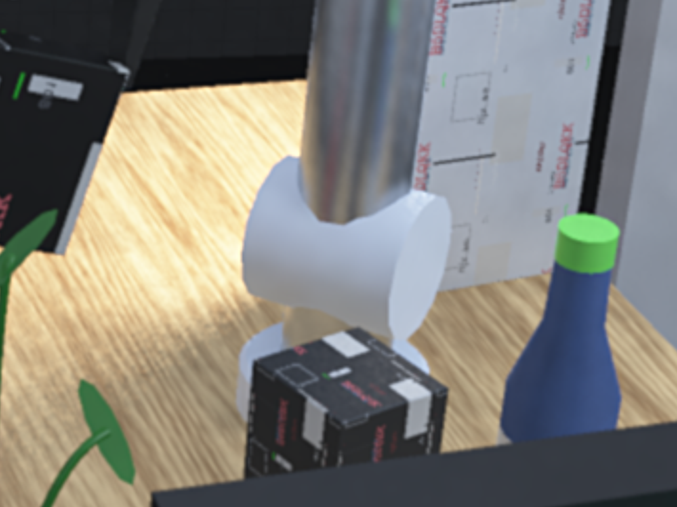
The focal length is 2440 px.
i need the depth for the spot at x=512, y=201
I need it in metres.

1.61m.

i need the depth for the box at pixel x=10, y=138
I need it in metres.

1.00m.

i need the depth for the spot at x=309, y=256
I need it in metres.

1.38m.

